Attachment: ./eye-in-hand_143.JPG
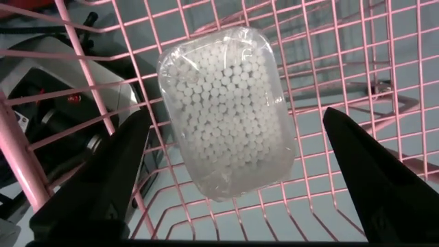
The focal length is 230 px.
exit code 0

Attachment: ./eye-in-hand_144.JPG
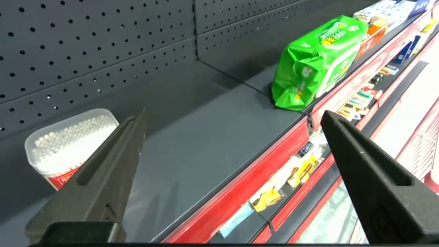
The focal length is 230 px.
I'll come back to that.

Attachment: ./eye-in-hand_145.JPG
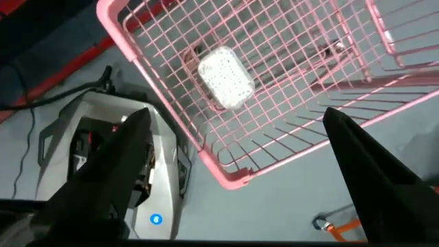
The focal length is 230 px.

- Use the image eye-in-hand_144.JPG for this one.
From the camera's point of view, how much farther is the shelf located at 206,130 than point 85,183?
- It's 28.5 centimetres farther away.
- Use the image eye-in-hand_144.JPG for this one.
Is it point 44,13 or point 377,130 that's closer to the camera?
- The nearer one is point 44,13.
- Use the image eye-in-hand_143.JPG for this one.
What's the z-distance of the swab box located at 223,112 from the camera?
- Its depth is about 12.3 centimetres.
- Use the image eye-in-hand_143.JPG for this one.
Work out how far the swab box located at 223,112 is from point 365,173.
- I'd say 7.0 centimetres.
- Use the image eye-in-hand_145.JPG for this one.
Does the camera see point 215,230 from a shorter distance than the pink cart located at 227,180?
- Nope
